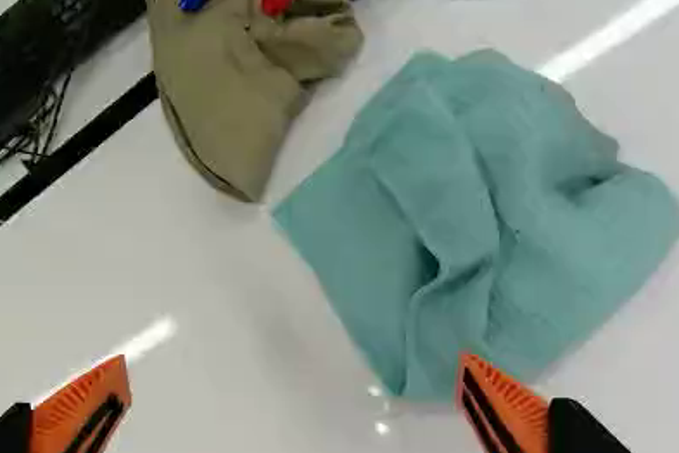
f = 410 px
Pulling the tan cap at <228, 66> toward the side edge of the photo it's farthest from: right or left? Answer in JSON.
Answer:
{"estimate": "right"}
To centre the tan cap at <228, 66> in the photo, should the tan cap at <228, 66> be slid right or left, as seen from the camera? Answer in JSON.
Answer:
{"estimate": "right"}
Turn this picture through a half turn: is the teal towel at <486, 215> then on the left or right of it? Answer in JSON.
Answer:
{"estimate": "left"}
